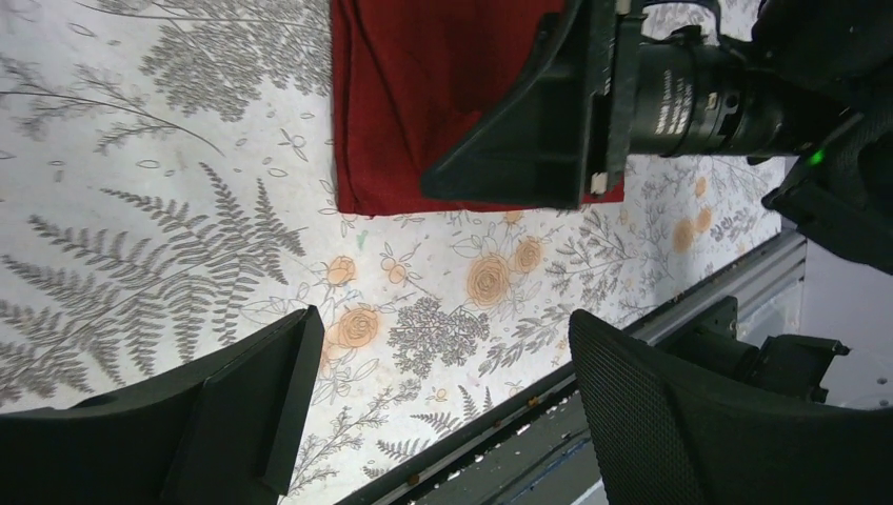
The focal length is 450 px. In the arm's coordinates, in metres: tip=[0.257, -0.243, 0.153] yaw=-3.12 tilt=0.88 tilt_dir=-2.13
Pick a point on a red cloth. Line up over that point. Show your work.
Red cloth: at (429, 55)
Spot straight below the gripper: (310, 252)
Error right in the image: about 0.076 m
Error up in the image: about 0.118 m
Image right, in the arm's axes = (cos(yaw), sin(yaw)) = (cos(-3.12), sin(-3.12)) = (-1.000, -0.022)
Image up, in the arm's axes = (-sin(yaw), cos(yaw)) = (0.022, -1.000)
Move = error right * image right + error up * image up = 0.076 * (-1.000, -0.022) + 0.118 * (0.022, -1.000) = (-0.073, -0.120) m
Goal = tip + move = (0.257, -0.243) + (-0.073, -0.120) = (0.184, -0.363) m
Distance to move = sqrt((-0.073)^2 + (-0.120)^2) = 0.140 m
Lined up to begin with (within 0.02 m)? 0.140 >= 0.02, so no
